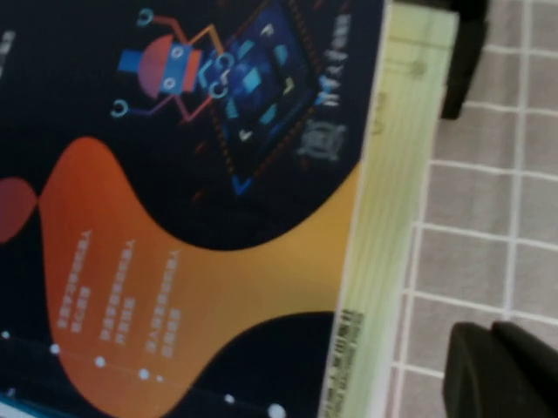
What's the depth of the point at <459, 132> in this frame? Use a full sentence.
The point at <459, 132> is at a depth of 315 mm.

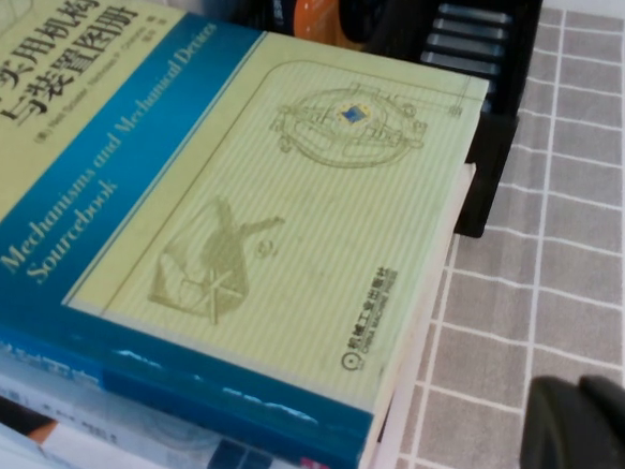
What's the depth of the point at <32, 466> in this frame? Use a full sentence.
The point at <32, 466> is at a depth of 254 mm.

